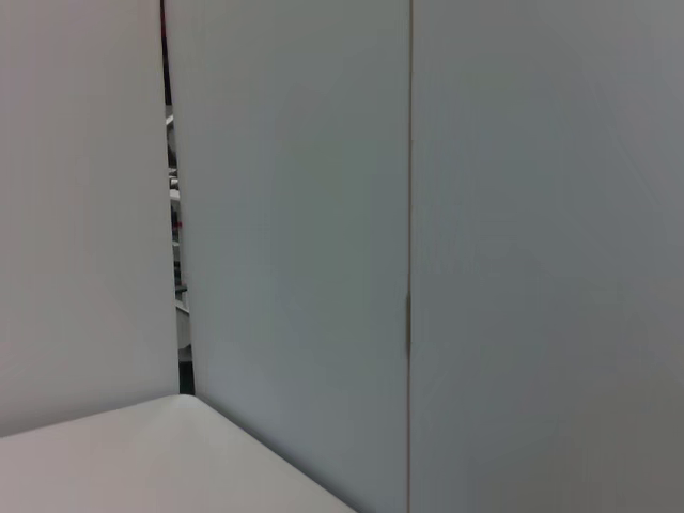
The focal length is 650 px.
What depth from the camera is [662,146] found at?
1.050 feet

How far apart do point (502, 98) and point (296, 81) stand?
22.1 cm

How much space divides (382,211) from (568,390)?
0.187m

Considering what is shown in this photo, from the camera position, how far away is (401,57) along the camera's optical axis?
0.452 m

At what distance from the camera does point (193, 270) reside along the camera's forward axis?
2.529 feet

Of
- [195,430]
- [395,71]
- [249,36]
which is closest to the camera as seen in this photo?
[395,71]

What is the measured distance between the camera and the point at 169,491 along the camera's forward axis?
0.589 metres

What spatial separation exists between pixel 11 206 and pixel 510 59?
0.537m

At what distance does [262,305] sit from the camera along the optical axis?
2.137 feet

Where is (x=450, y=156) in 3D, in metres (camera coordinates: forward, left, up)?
(0.426, -0.067, 0.067)

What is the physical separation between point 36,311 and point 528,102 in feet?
1.885

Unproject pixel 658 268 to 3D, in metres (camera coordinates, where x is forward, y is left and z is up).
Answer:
(0.326, -0.154, -0.005)

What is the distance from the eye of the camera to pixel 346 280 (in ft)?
1.742

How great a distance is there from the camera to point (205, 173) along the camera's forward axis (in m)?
0.715

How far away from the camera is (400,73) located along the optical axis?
0.454m

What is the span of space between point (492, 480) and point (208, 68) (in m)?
0.486

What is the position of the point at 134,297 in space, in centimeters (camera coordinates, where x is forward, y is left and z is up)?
(76.6, 25.3, -4.7)

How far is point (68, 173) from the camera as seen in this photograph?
2.306ft

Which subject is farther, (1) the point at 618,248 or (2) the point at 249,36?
(2) the point at 249,36

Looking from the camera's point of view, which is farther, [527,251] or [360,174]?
[360,174]

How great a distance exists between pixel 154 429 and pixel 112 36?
1.404 ft

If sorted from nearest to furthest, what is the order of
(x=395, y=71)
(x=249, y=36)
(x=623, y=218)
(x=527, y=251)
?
(x=623, y=218) < (x=527, y=251) < (x=395, y=71) < (x=249, y=36)

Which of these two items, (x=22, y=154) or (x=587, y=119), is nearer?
(x=587, y=119)
